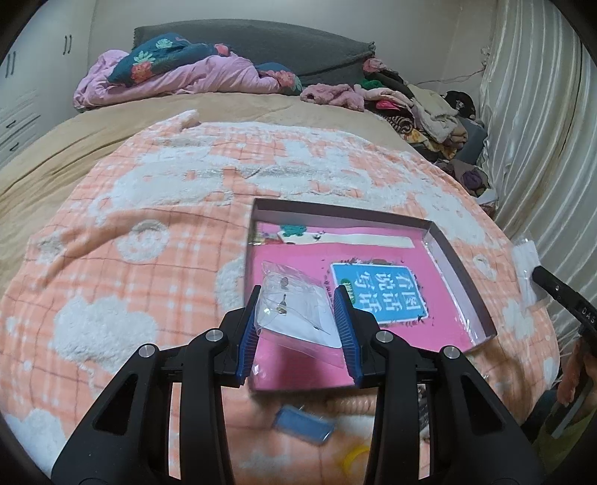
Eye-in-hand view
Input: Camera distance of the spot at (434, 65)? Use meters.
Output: 1.513 metres
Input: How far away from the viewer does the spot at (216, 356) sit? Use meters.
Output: 0.066 metres
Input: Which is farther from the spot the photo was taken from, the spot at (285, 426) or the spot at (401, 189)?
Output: the spot at (401, 189)
